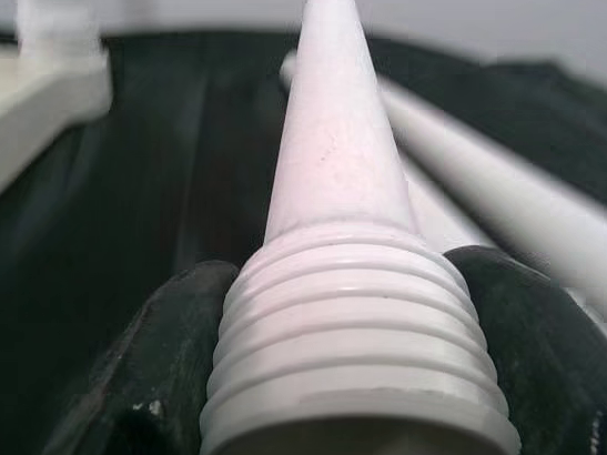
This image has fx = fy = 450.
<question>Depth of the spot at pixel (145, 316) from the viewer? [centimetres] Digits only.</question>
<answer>6.6</answer>
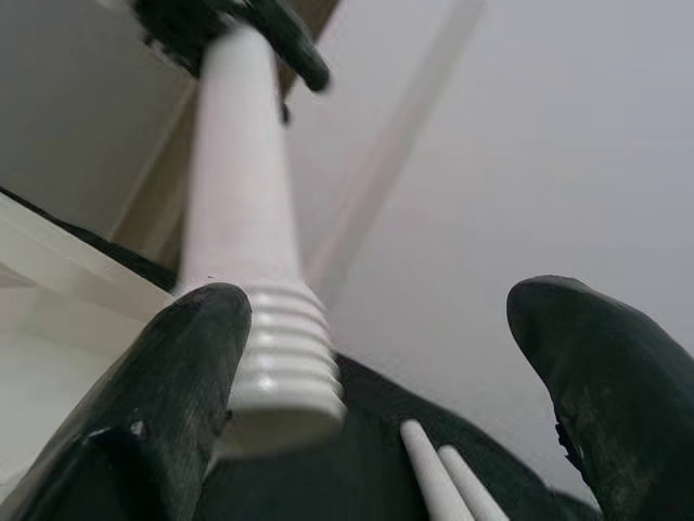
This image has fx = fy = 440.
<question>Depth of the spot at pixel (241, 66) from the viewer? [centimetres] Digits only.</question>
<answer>21.3</answer>
